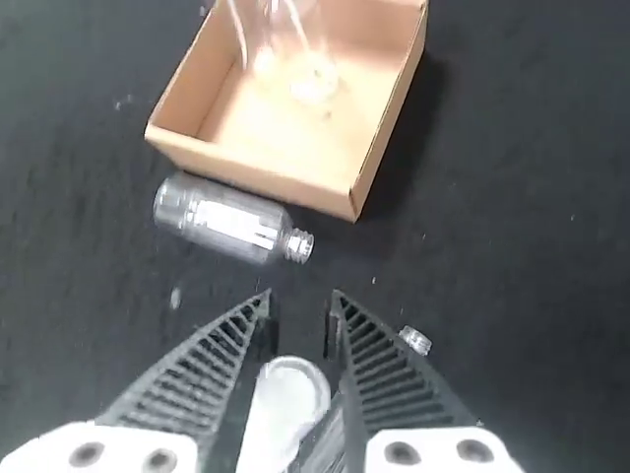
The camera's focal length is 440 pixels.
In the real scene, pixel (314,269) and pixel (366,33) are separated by 17 centimeters, point to point.
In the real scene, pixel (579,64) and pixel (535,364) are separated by 19 centimeters, point to point.
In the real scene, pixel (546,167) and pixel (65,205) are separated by 35 centimeters, point to point.
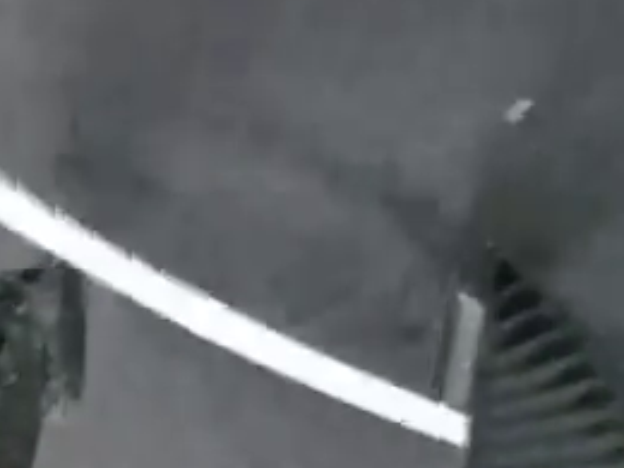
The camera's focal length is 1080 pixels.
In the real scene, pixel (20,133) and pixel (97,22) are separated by 2 centimeters, point to point.
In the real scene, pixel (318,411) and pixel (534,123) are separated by 5 centimeters, point to point.
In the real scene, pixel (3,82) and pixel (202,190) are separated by 3 centimeters, point to point.
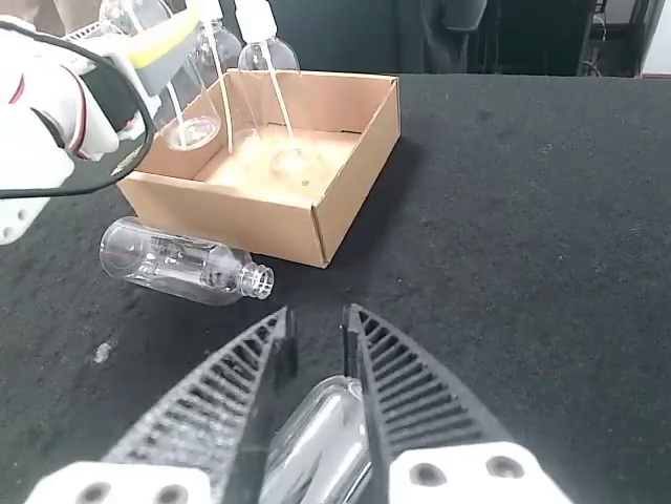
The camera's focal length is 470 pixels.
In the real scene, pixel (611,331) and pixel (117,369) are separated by 25 centimeters, point to point.
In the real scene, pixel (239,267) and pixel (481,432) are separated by 19 centimeters, point to point.
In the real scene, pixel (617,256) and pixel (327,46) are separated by 52 centimeters, point to point.
